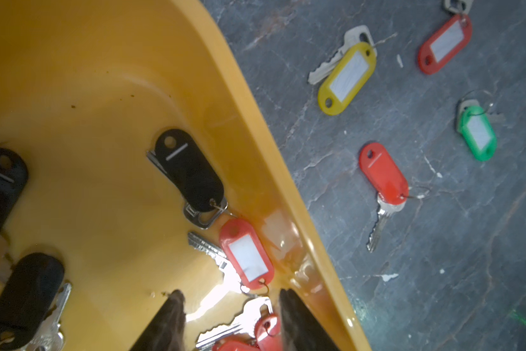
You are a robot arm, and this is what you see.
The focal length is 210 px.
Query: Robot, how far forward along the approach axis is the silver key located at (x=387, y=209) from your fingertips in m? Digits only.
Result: 0.070
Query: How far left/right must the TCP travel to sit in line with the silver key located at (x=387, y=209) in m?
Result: 0.117 right
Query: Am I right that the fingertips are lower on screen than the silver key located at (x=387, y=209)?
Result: Yes
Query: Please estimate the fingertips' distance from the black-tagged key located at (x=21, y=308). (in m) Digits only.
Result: 0.105
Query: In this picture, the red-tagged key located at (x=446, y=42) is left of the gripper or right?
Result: right
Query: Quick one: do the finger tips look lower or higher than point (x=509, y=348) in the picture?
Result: Higher
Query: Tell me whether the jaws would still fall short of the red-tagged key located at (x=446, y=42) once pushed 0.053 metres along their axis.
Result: Yes
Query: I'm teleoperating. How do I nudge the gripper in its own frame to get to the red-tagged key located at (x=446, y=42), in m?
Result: 0.156 right, then 0.100 up, then 0.117 forward
